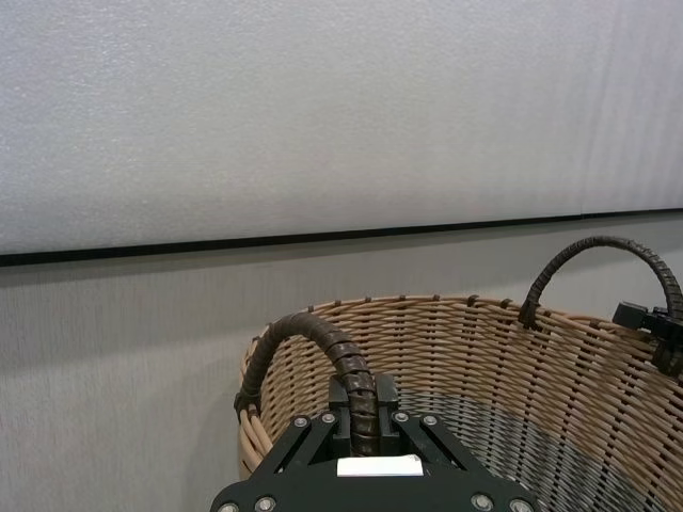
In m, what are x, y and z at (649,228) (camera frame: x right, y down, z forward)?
(0.800, -0.081, 1.061)

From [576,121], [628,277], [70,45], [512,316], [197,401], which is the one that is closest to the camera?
[70,45]

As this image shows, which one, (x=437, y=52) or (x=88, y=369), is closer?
(x=88, y=369)

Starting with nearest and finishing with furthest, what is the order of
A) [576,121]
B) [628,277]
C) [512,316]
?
1. [512,316]
2. [576,121]
3. [628,277]

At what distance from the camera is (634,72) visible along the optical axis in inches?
32.01

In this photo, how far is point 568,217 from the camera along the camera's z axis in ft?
2.70

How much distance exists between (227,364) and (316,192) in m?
0.25

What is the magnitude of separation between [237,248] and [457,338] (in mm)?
282

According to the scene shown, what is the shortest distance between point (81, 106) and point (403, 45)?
37.9 cm

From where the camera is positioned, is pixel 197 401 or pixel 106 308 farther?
pixel 197 401

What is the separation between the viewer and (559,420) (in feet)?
1.33

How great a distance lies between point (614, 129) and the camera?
2.742 ft

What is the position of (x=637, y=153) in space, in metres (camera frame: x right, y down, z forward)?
(0.661, -0.236, 0.912)

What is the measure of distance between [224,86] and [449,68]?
0.32 meters

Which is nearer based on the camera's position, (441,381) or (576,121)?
(441,381)

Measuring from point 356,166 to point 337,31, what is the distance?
6.29 inches

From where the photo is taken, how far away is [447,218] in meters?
0.66

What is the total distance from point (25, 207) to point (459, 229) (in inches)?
22.00

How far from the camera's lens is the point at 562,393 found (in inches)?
15.98

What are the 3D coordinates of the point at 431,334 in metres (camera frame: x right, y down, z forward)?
(0.112, 0.088, 0.495)

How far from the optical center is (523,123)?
27.17 inches

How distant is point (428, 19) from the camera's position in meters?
0.54

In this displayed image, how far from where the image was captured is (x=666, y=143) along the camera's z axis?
959 mm
